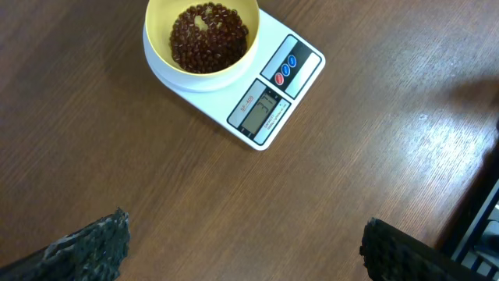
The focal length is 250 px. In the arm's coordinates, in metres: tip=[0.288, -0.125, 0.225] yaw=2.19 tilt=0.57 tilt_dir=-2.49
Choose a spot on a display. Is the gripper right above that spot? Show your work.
Display: pixel (263, 106)
Spot straight below the gripper: (252, 188)
Gap right in the image ≈ 0.013 m
Gap up in the image ≈ 0.103 m
Image right, in the arm's axes = (cos(yaw), sin(yaw)) = (cos(2.19), sin(2.19)) = (-0.580, 0.814)
Image up, in the arm's axes = (-sin(yaw), cos(yaw)) = (-0.814, -0.580)
Move = gap right * image right + gap up * image up = 0.013 * (-0.580, 0.814) + 0.103 * (-0.814, -0.580) = (-0.091, -0.049) m
New position = tip + move = (0.288, -0.125) + (-0.091, -0.049) = (0.197, -0.174) m
Length of the move = sqrt((-0.091)^2 + (-0.049)^2) = 0.103 m
Lined up (within 0.02 m)? 0.103 >= 0.02, so no
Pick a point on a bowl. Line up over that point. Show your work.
Bowl: pixel (164, 12)
Spot straight below the gripper: (252, 188)
Gap right in the image ≈ -0.100 m
Gap up in the image ≈ 0.199 m
Image right, in the arm's axes = (cos(yaw), sin(yaw)) = (cos(2.19), sin(2.19)) = (-0.580, 0.814)
Image up, in the arm's axes = (-sin(yaw), cos(yaw)) = (-0.814, -0.580)
Move = gap right * image right + gap up * image up = -0.100 * (-0.580, 0.814) + 0.199 * (-0.814, -0.580) = (-0.104, -0.197) m
New position = tip + move = (0.288, -0.125) + (-0.104, -0.197) = (0.184, -0.322) m
Length of the move = sqrt((-0.104)^2 + (-0.197)^2) = 0.223 m
Lined up to begin with (within 0.02 m)? 0.223 >= 0.02, so no
